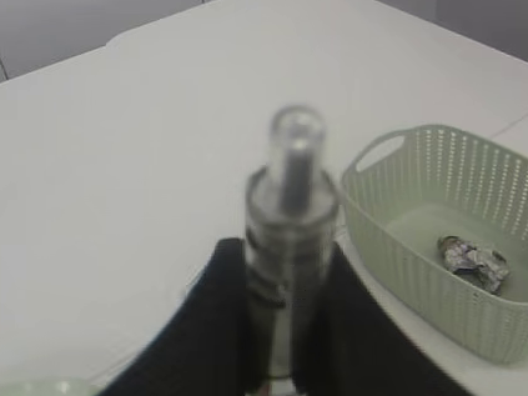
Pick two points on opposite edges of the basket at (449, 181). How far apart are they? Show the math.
Real size ≈ 17.1 cm
Opposite edges: (419, 313), (515, 154)
Size in pixels = √((515 - 419)² + (313 - 154)²) = 186 px
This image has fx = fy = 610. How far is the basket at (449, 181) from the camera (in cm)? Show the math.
Depth = focal length × real size / size in pixels = 610 × 17.1 / 186 = 56.1 cm
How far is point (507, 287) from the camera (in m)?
0.55
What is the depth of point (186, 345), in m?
0.08
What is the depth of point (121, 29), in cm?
116.3
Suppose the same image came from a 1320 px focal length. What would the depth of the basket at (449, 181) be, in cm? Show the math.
Depth = focal length × real size / size in pixels = 1320 × 17.1 / 186 = 121.4 cm
